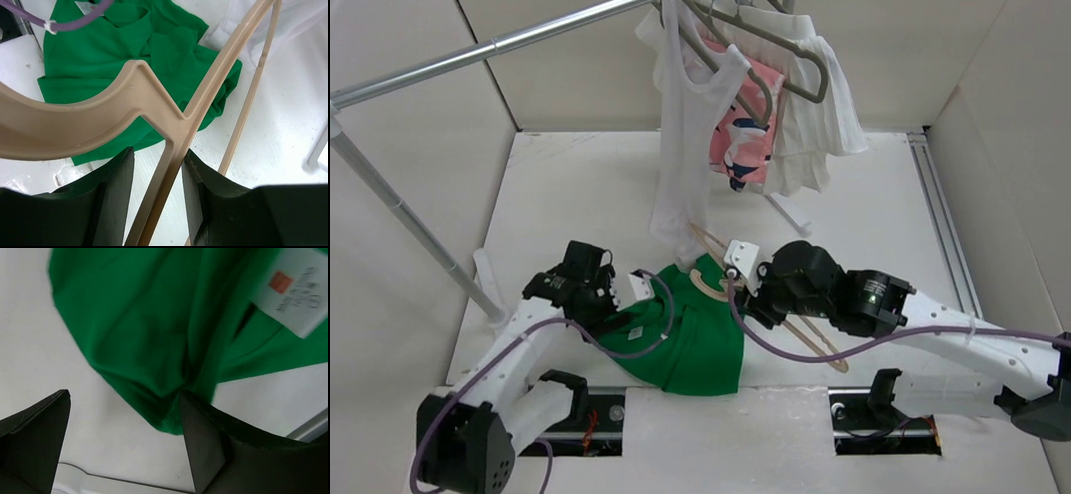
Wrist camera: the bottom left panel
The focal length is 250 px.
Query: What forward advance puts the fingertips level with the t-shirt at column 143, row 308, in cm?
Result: 3.8 cm
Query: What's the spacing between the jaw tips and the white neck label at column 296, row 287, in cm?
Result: 10.1 cm
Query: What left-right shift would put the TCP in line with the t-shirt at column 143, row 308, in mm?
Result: right: 13 mm
